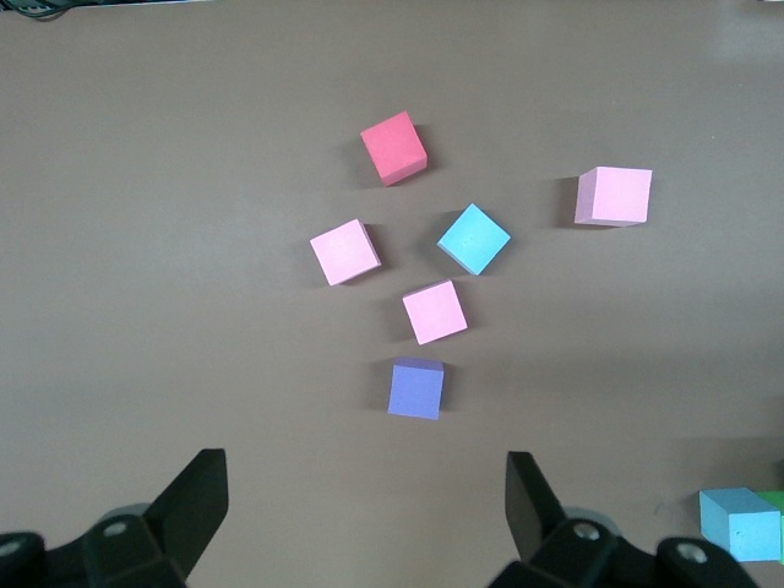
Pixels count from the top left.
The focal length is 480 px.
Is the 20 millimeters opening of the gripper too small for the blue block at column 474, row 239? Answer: yes
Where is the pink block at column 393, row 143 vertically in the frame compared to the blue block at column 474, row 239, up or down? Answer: up
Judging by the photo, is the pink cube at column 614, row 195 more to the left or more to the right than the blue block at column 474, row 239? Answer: right
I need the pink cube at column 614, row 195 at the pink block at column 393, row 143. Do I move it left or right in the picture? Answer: left
